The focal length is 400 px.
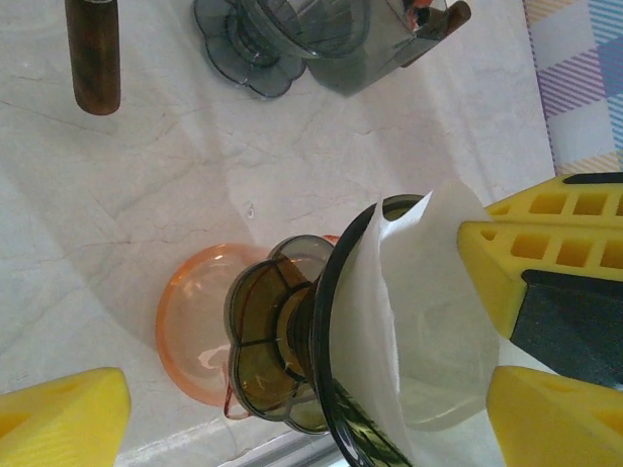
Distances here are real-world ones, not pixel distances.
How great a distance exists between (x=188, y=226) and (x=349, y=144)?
0.176m

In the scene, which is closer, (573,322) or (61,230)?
(573,322)

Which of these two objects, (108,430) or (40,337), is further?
(40,337)

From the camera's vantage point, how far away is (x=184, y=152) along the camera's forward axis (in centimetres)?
26.8

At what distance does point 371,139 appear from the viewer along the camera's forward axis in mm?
389

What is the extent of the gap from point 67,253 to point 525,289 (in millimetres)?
222

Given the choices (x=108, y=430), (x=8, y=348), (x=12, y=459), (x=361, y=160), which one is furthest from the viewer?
(x=361, y=160)

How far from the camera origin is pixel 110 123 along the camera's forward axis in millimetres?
241

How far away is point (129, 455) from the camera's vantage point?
221 mm

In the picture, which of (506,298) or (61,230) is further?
(61,230)

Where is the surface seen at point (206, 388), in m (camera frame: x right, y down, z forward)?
(-0.067, 0.100, 0.252)

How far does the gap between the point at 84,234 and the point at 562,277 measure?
23.0cm

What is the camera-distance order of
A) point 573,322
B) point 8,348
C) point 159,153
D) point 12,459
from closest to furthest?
point 12,459, point 573,322, point 8,348, point 159,153

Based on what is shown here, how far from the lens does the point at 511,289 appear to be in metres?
0.117

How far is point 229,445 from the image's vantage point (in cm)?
25.7

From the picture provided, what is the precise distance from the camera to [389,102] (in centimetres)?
41.4

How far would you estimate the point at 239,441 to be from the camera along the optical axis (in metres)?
0.262

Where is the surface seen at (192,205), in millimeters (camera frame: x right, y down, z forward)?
(-80, -19, 266)

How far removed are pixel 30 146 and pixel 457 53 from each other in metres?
0.496

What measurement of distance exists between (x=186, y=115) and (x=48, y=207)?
0.350 ft

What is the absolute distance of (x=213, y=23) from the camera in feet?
0.933

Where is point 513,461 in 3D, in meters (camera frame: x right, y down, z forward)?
(0.043, 0.048, 0.083)

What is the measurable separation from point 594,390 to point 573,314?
1.47 inches
